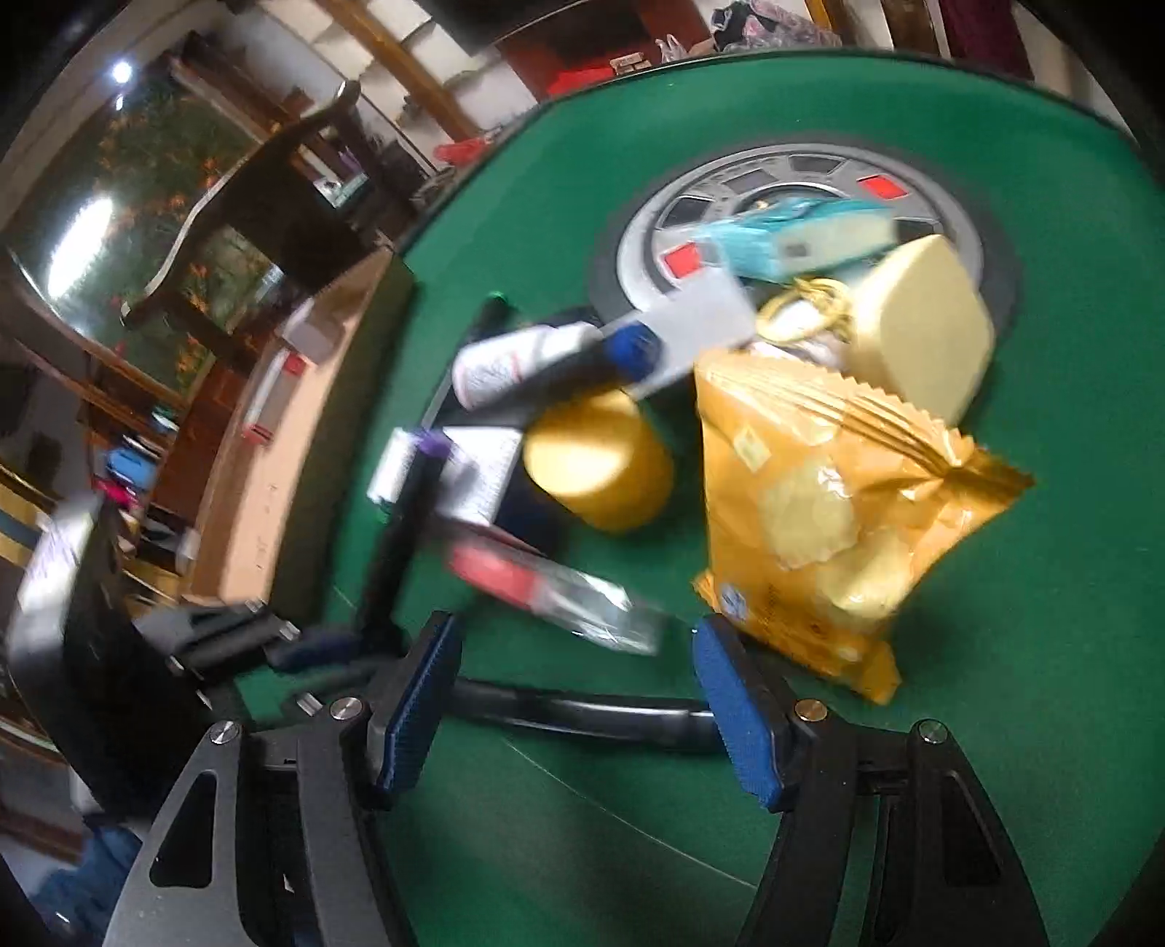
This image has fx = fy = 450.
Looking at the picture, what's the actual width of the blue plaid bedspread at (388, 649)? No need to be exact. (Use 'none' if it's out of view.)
none

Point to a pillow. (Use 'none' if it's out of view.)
none

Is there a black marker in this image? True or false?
true

